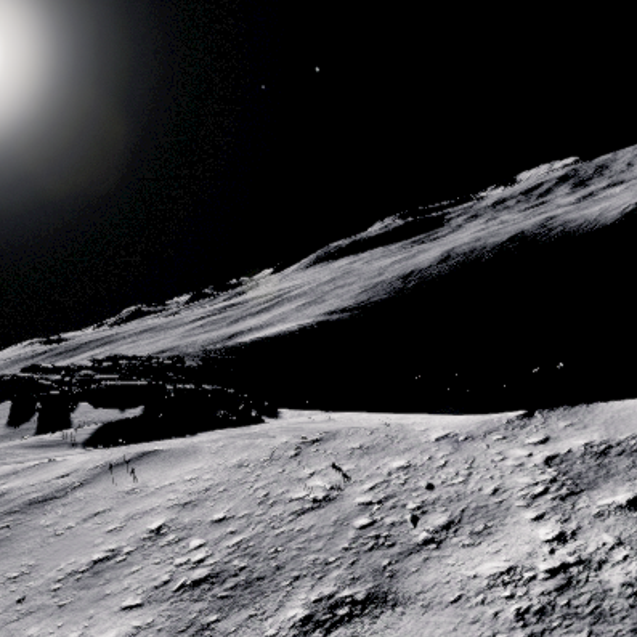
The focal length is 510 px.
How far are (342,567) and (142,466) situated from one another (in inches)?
92.2

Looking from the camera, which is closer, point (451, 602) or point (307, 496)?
point (451, 602)

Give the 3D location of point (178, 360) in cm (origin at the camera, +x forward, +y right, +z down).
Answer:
(4542, -1214, 405)

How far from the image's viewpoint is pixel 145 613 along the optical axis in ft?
5.77

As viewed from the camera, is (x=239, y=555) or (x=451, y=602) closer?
(x=451, y=602)

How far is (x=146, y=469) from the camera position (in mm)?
3528

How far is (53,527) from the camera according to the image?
2.86 metres

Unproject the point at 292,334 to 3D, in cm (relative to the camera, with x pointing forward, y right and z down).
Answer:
(6105, -294, 243)

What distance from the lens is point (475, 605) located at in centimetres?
132

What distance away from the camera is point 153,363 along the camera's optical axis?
126ft

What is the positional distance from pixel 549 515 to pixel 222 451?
7.62 ft

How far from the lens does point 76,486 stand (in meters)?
3.54

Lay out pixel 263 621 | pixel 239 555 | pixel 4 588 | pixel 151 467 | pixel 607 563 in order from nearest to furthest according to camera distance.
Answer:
pixel 607 563 < pixel 263 621 < pixel 239 555 < pixel 4 588 < pixel 151 467

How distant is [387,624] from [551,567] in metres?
0.50

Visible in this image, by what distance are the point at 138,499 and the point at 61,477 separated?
1311mm

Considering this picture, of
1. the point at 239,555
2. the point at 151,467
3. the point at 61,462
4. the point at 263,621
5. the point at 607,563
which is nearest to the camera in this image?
the point at 607,563

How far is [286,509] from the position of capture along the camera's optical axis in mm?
2305

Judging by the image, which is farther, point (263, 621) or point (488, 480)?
point (488, 480)

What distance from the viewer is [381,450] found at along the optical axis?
9.00ft

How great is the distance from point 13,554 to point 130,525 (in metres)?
0.61

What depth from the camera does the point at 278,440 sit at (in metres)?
3.41

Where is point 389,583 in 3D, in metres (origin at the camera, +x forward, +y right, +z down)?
(1.54, 0.22, 0.84)

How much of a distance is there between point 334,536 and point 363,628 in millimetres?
593
